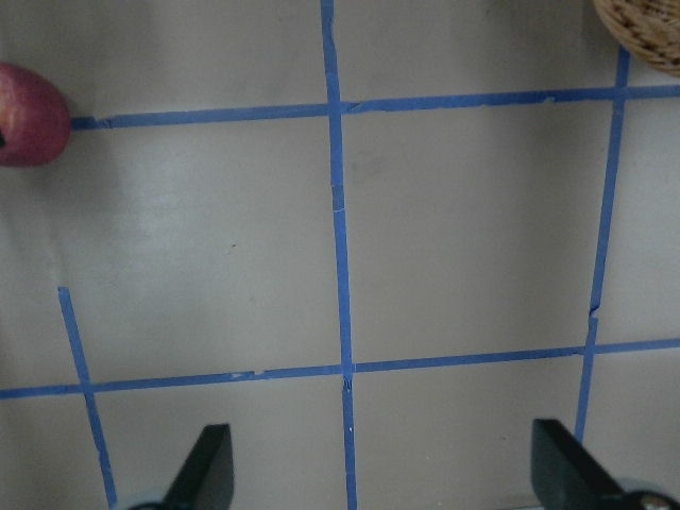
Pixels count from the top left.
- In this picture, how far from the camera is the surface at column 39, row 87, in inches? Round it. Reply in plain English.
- The camera sees the surface at column 39, row 87 at a depth of 13 inches.
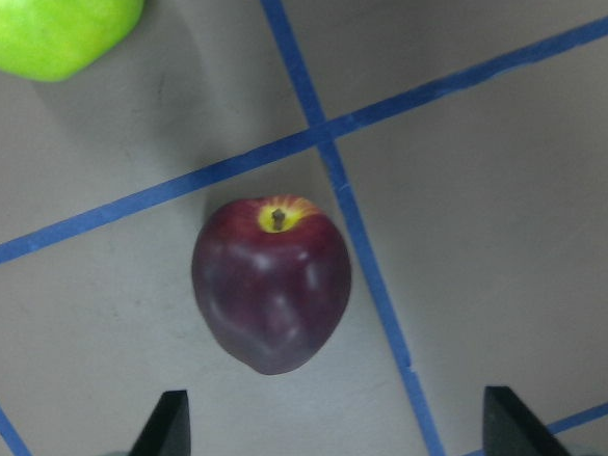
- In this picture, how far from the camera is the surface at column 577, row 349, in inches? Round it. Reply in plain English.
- The camera sees the surface at column 577, row 349 at a depth of 12 inches.
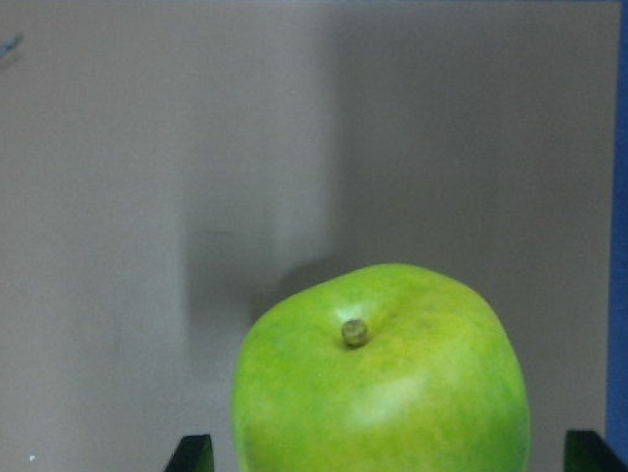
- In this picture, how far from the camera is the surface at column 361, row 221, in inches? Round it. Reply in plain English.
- The camera sees the surface at column 361, row 221 at a depth of 8 inches.
